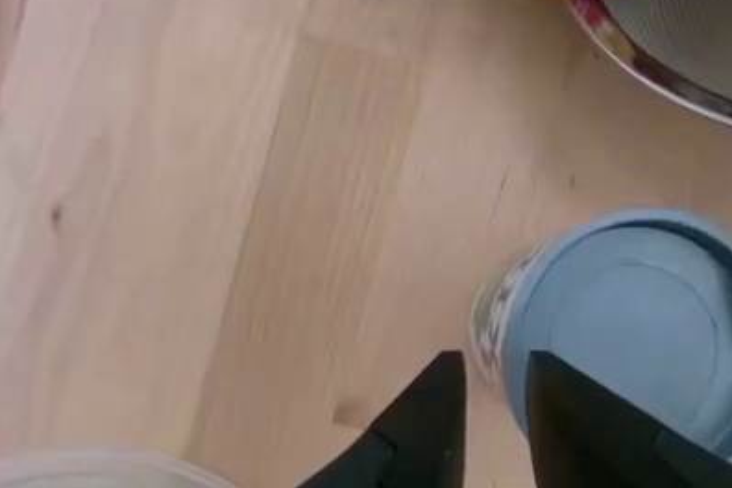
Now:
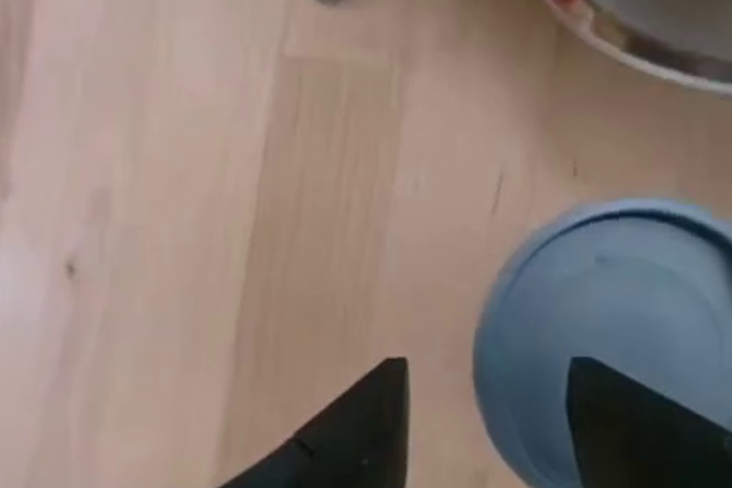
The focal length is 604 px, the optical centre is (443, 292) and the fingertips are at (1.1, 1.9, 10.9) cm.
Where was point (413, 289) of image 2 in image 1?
[409, 275]
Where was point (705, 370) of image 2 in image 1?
[699, 371]
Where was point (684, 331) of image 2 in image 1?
[685, 335]
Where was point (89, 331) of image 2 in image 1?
[69, 283]
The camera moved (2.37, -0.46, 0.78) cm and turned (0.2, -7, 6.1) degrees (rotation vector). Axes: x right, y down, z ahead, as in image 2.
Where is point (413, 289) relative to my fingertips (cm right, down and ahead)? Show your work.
Match in image 1: (409, 275)
Lens distortion: small
Corrected for the turn = (409, 275) rotated by (-0.2, 7, -6.1) degrees = (481, 277)
Parallax in x = 481 − 413 = 68 px
Pixels from centre = 481 − 443 = 38 px
Depth = (focal length × move right − pixels from centre × move ahead) ÷ parallax = (604 × 2.37 − 38 × 0.78) ÷ 68 = (1431.48 − 29.64) ÷ 68 = 1401.84 ÷ 68 = 20.6 cm
Right of the camera = (x − centre x) × depth ÷ focal length = (413 − 443) × 20.6 ÷ 604 = -1.0 cm
Down from the camera = (y − centre y) × depth ÷ focal length = (289 − 292) × 20.6 ÷ 604 = -0.1 cm
Offset = (right, down, depth) − fingertips = (-1.0, -0.1, 20.6) − (1.1, 1.9, 10.9) = (-2.1, -2.0, 9.7) cm
Would closing now pinch that exact spot? no
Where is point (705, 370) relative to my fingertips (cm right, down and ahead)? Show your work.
Match in image 1: (699, 371)
Lens distortion: small
Corrected for the turn = (699, 371) rotated by (-0.2, 7, -6.1) degrees = (799, 345)
Parallax in x = 799 − 705 = 94 px
Pixels from centre = 799 − 443 = 356 px
Depth = (focal length × move right − pixels from centre × move ahead) ÷ parallax = (604 × 2.37 − 356 × 0.78) ÷ 94 = (1431.48 − 277.68) ÷ 94 = 1153.8 ÷ 94 = 12.3 cm
Right of the camera = (x − centre x) × depth ÷ focal length = (705 − 443) × 12.3 ÷ 604 = 5.3 cm
Down from the camera = (y − centre y) × depth ÷ focal length = (370 − 292) × 12.3 ÷ 604 = 1.6 cm
Offset = (right, down, depth) − fingertips = (5.3, 1.6, 12.3) − (1.1, 1.9, 10.9) = (4.2, -0.3, 1.4) cm
Would closing now pinch that exact spot? maybe
